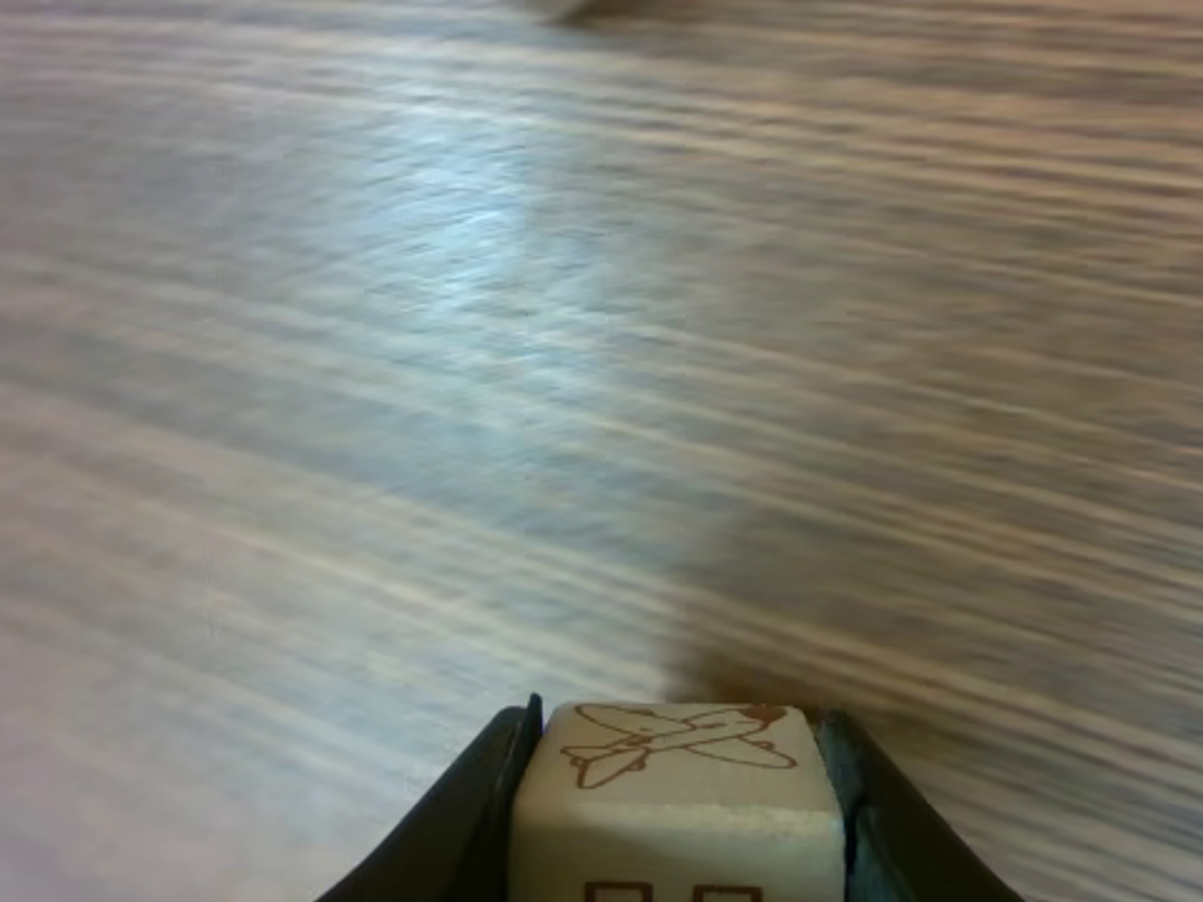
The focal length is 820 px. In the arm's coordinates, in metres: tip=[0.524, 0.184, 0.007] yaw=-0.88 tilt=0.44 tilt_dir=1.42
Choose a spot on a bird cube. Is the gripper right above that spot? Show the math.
Bird cube: pixel (676, 812)
Spot straight below the gripper: (676, 749)
Gap right in the image ≈ 0.007 m
Gap up in the image ≈ 0.006 m (measured in the arm's xy plane; from this camera angle, the point appears below the landing spot)
Image right, in the arm's axes = (cos(yaw), sin(yaw)) = (cos(-0.88), sin(-0.88)) = (0.637, -0.771)
Image up, in the arm's axes = (-sin(yaw), cos(yaw)) = (0.771, 0.637)
Move = gap right × image right + gap up × image up = 0.007 × (0.637, -0.771) + 0.006 × (0.771, 0.637) = (0.009, -0.002) m
Goal = tip + move = (0.524, 0.184) + (0.009, -0.002) = (0.533, 0.182) m
Distance to move = √(0.009² + (-0.002)²) = 0.009 m
Lined up (within 0.02 m)? 0.009 < 0.02, so yes
